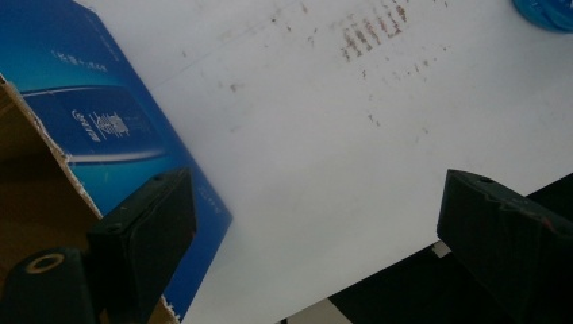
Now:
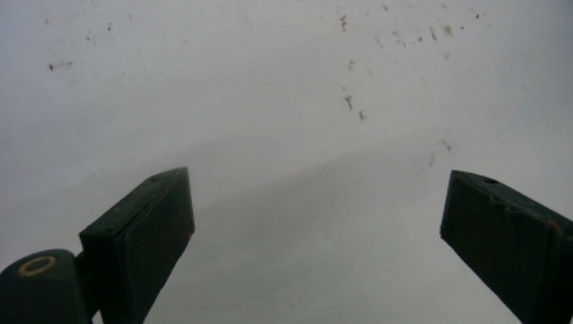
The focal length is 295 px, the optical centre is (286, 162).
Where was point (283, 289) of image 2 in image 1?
[347, 209]
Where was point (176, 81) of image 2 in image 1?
[285, 125]
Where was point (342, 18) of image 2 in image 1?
[363, 71]
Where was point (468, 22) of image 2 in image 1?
[438, 54]
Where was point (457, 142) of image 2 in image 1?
[431, 128]
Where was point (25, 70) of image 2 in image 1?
[221, 134]
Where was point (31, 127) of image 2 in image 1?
[230, 158]
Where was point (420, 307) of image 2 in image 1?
[412, 209]
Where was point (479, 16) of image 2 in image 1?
[445, 49]
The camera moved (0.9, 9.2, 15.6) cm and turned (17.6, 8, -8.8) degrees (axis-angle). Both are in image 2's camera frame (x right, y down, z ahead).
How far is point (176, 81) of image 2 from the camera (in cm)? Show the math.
In image 1: (285, 125)
Lens distortion: small
Corrected for the turn = (285, 125) rotated by (-17.6, -8, 8.8) degrees = (242, 213)
Disparity in y = 213 − 81 = 132 px
Pixels from centre = 213 − 162 = 51 px
Depth = (focal length × move down − pixels from centre × move ahead) ÷ disparity = (295 × 9.2 − 51 × 15.6) ÷ 132 = (2714 − 795.6) ÷ 132 = 1918.4 ÷ 132 = 14.5 cm
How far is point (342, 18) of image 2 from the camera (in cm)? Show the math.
In image 1: (363, 71)
Lens distortion: small
Corrected for the turn = (363, 71) rotated by (-17.6, -8, 8.8) degrees = (323, 174)
Disparity in y = 174 − 18 = 156 px
Pixels from centre = 174 − 162 = 12 px
Depth = (focal length × move down − pixels from centre × move ahead) ÷ disparity = (295 × 9.2 − 12 × 15.6) ÷ 156 = (2714 − 187.2) ÷ 156 = 2526.8 ÷ 156 = 16.2 cm
